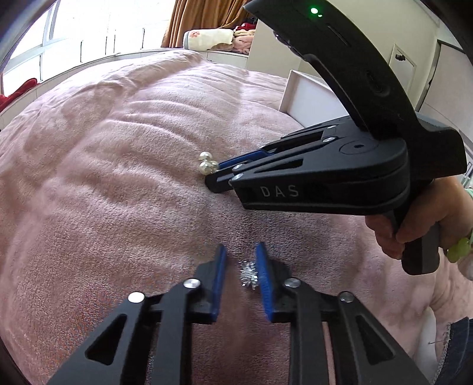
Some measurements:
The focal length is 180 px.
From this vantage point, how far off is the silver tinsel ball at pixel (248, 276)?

About 111 mm

